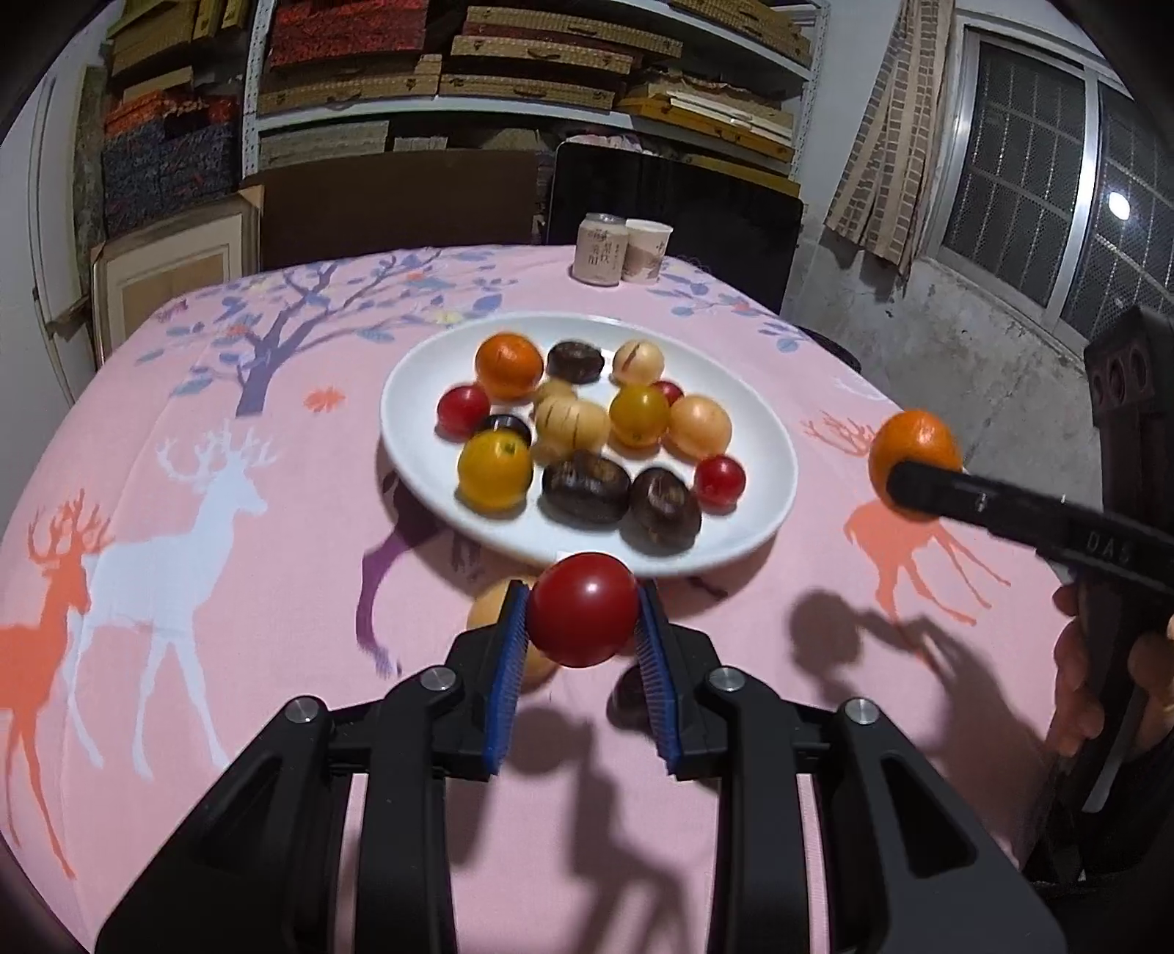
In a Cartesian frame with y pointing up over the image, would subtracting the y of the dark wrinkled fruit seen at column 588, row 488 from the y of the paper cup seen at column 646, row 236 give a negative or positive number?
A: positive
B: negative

A

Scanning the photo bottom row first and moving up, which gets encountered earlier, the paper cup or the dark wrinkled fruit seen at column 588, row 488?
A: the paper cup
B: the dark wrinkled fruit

B

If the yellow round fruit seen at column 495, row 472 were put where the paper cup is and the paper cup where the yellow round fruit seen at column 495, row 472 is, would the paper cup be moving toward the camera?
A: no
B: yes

B

